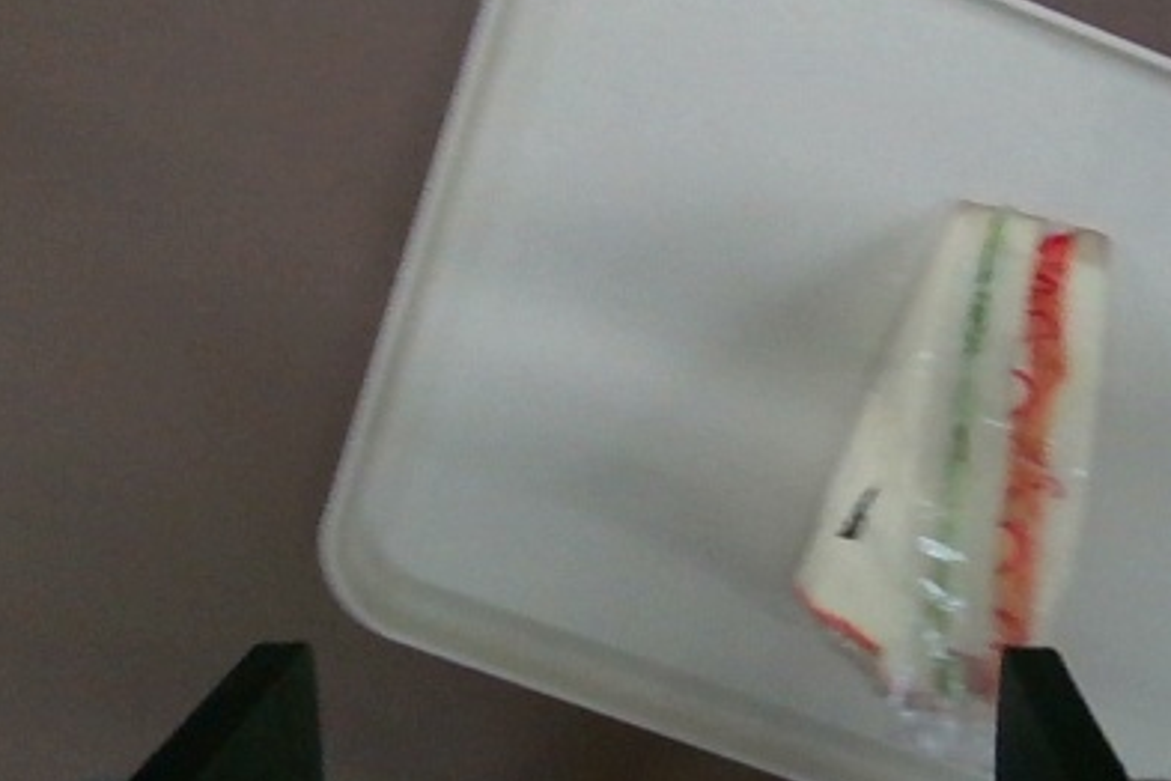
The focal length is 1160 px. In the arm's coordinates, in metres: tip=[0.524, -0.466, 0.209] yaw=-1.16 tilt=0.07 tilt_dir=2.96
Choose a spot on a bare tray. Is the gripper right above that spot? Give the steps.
Bare tray: pixel (654, 305)
Spot straight below the gripper: (735, 311)
Gap right in the picture ~ -0.027 m
Gap up in the picture ~ 0.002 m
Picture right, in the arm's axes = (cos(yaw), sin(yaw)) = (cos(-1.16), sin(-1.16)) = (0.399, -0.917)
Picture up, in the arm's axes = (-sin(yaw), cos(yaw)) = (0.917, 0.399)
Move = gap right * picture right + gap up * picture up = -0.027 * (0.399, -0.917) + 0.002 * (0.917, 0.399) = (-0.009, 0.026) m
Target = tip + move = (0.524, -0.466) + (-0.009, 0.026) = (0.515, -0.440) m
Distance to move = sqrt((-0.009)**2 + 0.026**2) = 0.028 m
Lined up (within 0.02 m)? 0.028 >= 0.02, so no
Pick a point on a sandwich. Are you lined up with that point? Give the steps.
Sandwich: pixel (969, 454)
Spot straight below the gripper: (735, 311)
Gap right in the picture ~ 0.066 m
Gap up in the picture ~ -0.027 m
Picture right, in the arm's axes = (cos(yaw), sin(yaw)) = (cos(-1.16), sin(-1.16)) = (0.399, -0.917)
Picture up, in the arm's axes = (-sin(yaw), cos(yaw)) = (0.917, 0.399)
Move = gap right * picture right + gap up * picture up = 0.066 * (0.399, -0.917) + (-0.027) * (0.917, 0.399) = (0.002, -0.071) m
Target = tip + move = (0.524, -0.466) + (0.002, -0.071) = (0.526, -0.537) m
Distance to move = sqrt(0.002**2 + (-0.071)**2) = 0.071 m
Lined up (within 0.02 m)? 0.071 >= 0.02, so no
